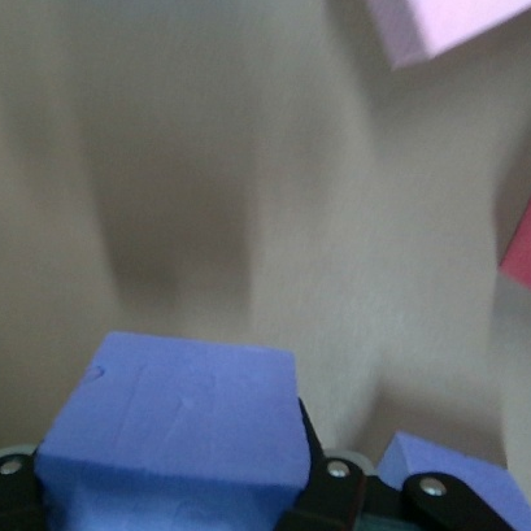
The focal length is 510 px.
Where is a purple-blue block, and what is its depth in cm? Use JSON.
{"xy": [174, 449], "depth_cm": 11.0}
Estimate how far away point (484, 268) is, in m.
0.22
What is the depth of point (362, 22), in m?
0.20
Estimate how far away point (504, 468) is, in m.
0.24
